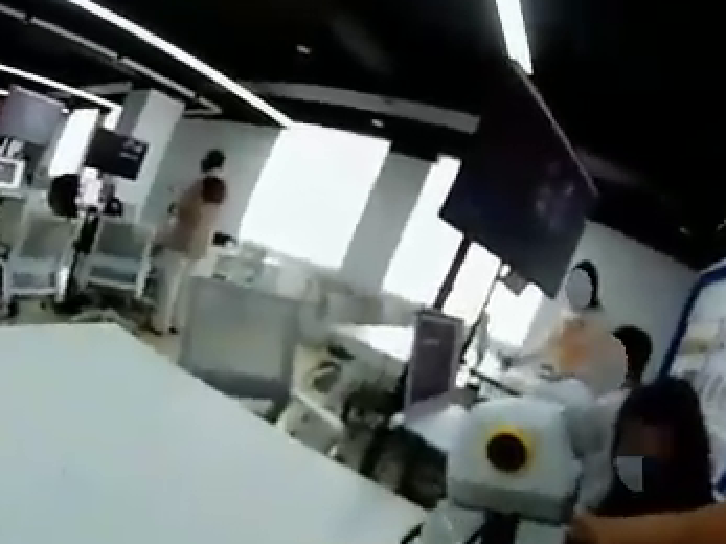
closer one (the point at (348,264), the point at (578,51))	The point at (578,51).
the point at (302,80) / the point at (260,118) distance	138 cm.
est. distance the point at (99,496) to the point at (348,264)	452 cm.
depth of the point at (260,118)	565 cm.
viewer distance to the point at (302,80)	447 cm.
